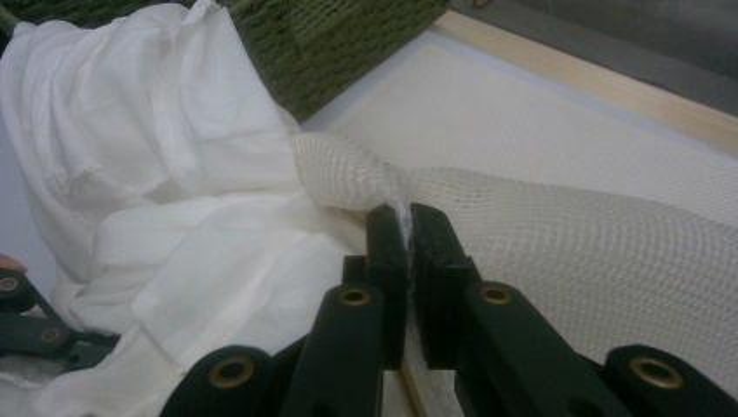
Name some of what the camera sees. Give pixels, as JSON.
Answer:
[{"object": "white cloth", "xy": [159, 174]}, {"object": "mesh bag", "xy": [564, 235]}]

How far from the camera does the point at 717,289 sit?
0.486 feet

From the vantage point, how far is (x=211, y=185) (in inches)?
6.46

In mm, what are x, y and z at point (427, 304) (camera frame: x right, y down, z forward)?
(12, 20, 77)

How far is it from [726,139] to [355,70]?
0.343 metres

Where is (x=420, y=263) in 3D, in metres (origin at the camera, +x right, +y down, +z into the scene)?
(0.011, 0.012, 0.082)

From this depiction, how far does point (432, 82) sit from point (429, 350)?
358 mm

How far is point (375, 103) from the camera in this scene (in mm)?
380

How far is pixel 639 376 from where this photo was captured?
52mm

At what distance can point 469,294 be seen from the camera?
0.226ft

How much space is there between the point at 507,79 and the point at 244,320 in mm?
373

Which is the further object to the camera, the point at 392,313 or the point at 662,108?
the point at 662,108

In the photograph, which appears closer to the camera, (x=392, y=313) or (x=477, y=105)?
(x=392, y=313)

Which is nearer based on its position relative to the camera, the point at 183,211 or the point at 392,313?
the point at 392,313

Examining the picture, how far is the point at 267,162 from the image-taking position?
0.537 feet

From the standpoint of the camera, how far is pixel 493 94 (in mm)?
381

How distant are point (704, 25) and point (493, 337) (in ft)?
6.976

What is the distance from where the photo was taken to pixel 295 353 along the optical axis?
0.061 meters
